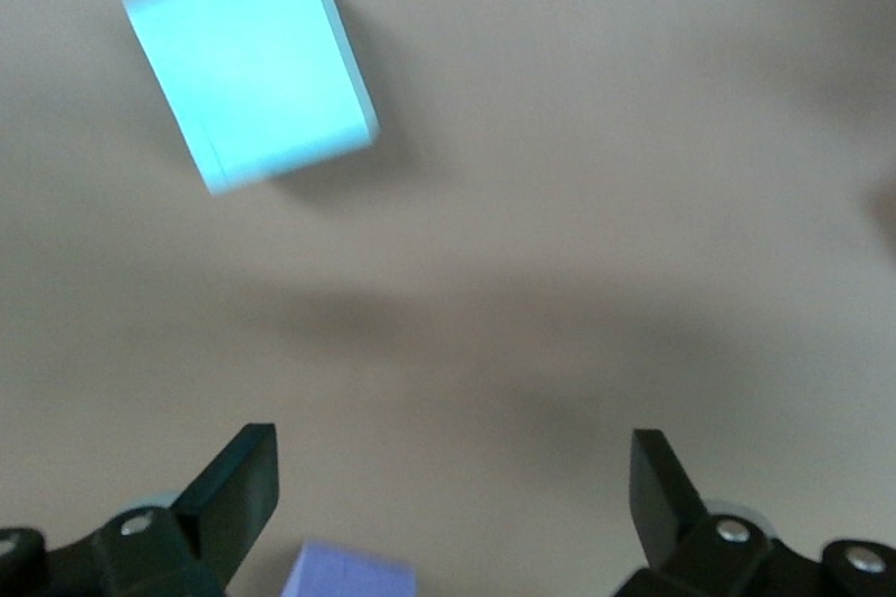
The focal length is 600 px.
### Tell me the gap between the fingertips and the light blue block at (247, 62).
5.4 in

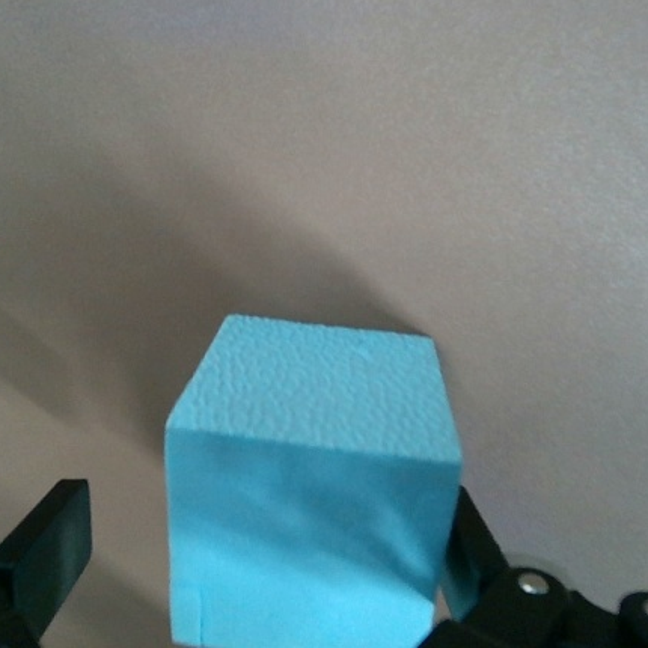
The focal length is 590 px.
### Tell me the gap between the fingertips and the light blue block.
2.2 in

